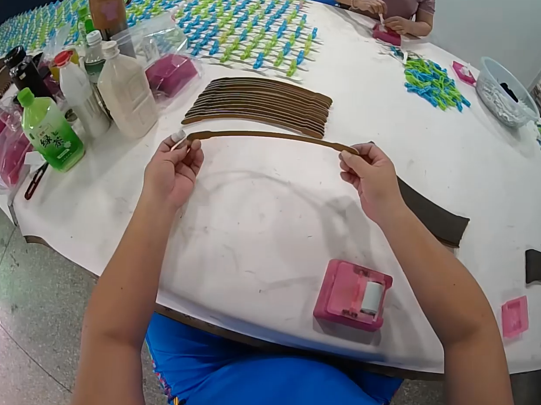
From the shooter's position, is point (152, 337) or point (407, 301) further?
point (152, 337)

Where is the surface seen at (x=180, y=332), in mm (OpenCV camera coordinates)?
(-180, 262, 467)

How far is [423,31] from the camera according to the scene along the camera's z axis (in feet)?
2.58

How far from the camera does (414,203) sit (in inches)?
19.84

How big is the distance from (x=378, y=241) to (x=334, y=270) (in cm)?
11.9

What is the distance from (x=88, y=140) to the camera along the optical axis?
0.50m

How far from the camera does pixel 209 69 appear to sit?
2.009ft

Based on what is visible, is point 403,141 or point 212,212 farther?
point 403,141

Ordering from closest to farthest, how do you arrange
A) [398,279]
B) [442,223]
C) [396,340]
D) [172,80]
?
[396,340], [398,279], [442,223], [172,80]

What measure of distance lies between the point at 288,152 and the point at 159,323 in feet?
1.44

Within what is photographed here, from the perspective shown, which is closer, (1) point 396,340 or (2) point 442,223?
(1) point 396,340

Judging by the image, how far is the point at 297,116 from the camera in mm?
555

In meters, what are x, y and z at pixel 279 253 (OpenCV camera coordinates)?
(0.014, 0.085, 0.437)

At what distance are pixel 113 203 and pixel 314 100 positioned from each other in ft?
1.60

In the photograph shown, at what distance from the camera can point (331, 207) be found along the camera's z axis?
48.5 cm

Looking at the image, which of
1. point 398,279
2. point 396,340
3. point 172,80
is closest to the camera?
point 396,340

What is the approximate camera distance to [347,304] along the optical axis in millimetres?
376

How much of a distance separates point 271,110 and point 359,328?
46.1 cm

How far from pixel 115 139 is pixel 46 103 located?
18.8 centimetres

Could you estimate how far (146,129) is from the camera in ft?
1.68

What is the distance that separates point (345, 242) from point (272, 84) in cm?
40.3

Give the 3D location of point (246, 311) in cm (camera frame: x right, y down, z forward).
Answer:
(-3.7, 17.2, 39.3)

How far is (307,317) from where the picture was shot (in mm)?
393
